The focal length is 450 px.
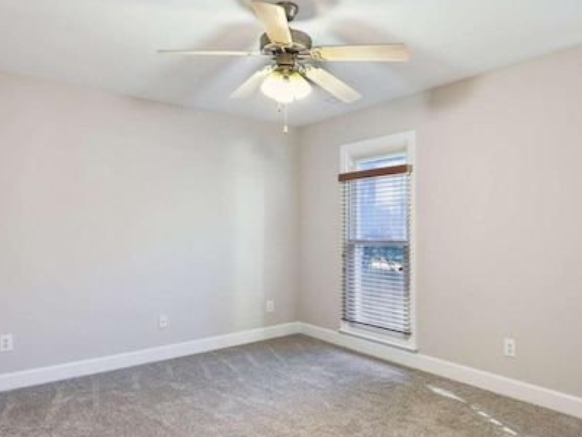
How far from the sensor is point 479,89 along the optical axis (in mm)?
3482

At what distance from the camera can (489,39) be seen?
285cm

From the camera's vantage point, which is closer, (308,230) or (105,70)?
(105,70)

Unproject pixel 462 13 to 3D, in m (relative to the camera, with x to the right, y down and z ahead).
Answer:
(0.97, -1.15, 2.54)

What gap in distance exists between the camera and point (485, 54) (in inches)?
121

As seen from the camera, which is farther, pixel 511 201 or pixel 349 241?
pixel 349 241

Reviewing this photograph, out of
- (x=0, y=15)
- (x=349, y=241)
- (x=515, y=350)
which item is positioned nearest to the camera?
(x=0, y=15)

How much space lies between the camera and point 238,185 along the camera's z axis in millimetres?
4856

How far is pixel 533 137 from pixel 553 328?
4.40 feet

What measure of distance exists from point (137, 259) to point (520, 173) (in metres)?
3.29

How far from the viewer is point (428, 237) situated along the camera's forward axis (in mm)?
3832

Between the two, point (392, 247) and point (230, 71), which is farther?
point (392, 247)

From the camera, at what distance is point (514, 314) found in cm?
321

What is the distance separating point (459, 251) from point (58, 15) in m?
3.17

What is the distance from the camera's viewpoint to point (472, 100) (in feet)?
11.6

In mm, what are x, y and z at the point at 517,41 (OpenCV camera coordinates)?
(1451, -1130, 2864)

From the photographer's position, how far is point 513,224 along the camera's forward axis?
3249mm

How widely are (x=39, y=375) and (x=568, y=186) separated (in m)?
4.17

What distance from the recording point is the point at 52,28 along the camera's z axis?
2811 millimetres

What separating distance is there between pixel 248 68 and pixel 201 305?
7.73ft

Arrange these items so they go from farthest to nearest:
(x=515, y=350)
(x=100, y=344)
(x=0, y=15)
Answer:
(x=100, y=344), (x=515, y=350), (x=0, y=15)

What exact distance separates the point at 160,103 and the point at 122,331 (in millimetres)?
2127

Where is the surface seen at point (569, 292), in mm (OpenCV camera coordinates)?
(1865, 496, 2912)
